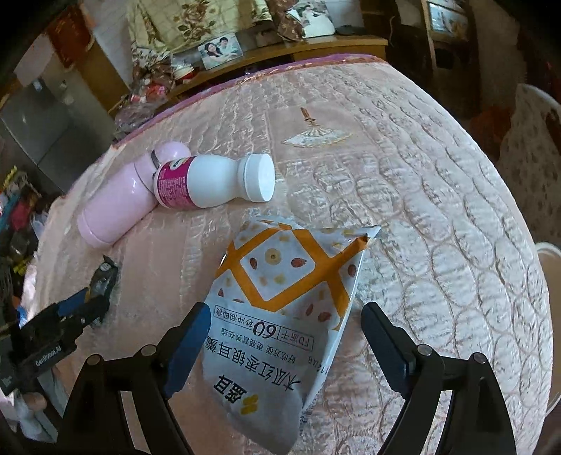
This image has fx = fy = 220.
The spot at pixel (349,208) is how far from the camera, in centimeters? Roughly 15.3 cm.
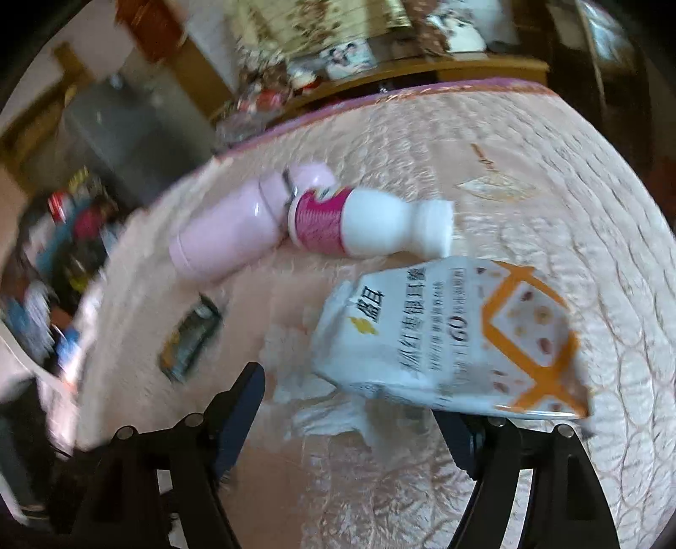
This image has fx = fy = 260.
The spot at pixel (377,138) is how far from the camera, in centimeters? Roughly 29.7 cm.
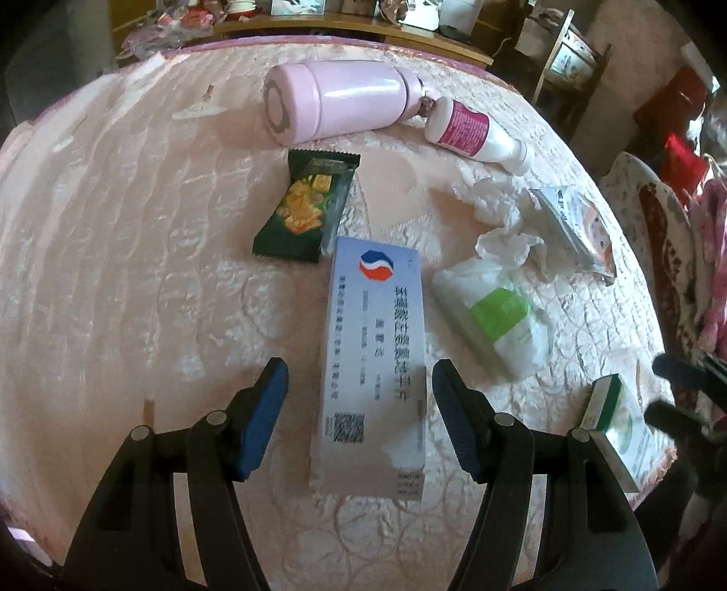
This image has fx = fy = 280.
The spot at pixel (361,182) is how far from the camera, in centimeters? Roughly 19.1 cm.
